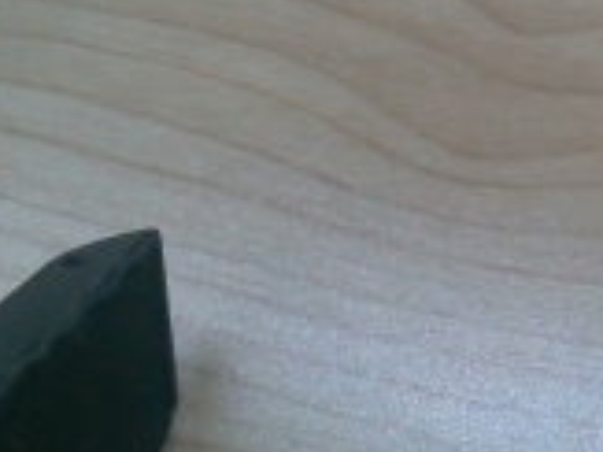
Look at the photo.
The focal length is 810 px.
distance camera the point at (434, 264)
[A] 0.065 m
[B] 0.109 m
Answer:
B
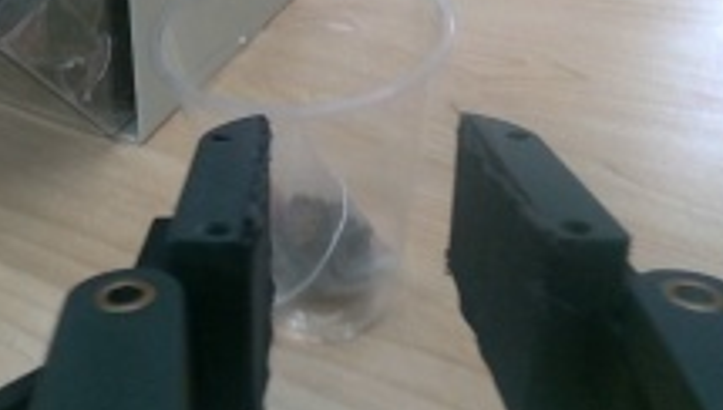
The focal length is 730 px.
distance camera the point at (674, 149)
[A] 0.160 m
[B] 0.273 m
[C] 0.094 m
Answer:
B
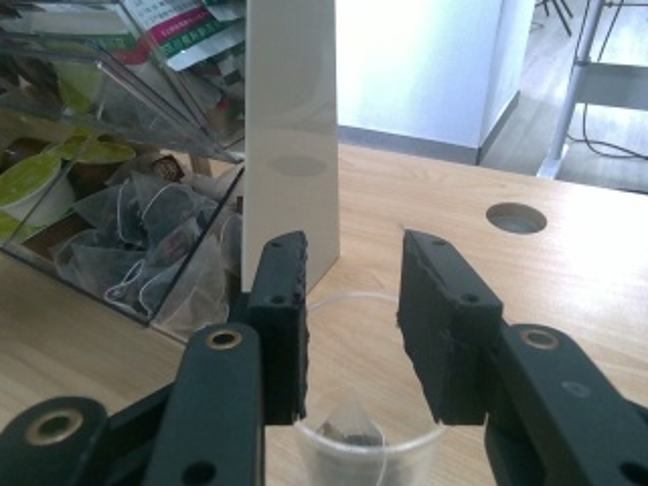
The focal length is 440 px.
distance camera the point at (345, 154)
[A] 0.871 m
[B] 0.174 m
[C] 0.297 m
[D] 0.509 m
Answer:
D
